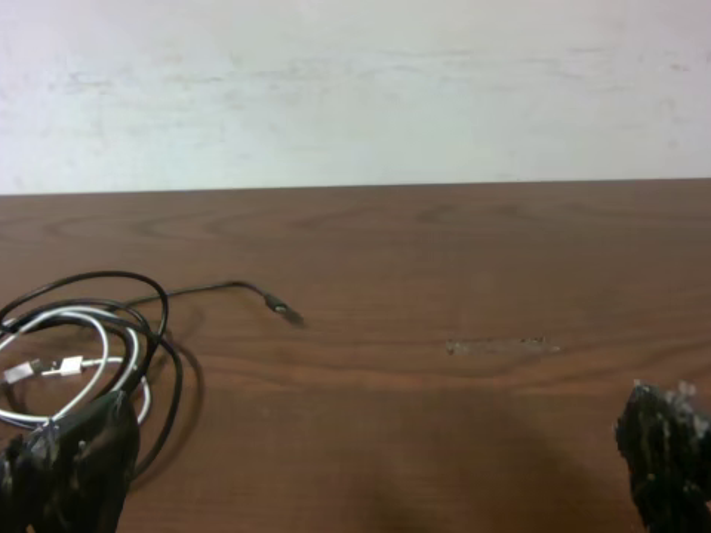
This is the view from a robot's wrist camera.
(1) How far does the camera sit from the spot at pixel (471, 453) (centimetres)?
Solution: ~27.6 cm
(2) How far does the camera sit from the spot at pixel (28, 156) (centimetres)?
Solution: ~64.4 cm
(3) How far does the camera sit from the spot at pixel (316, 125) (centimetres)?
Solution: ~58.5 cm
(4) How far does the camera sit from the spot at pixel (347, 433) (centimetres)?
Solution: ~29.6 cm
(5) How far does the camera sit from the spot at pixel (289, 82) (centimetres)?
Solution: ~56.1 cm
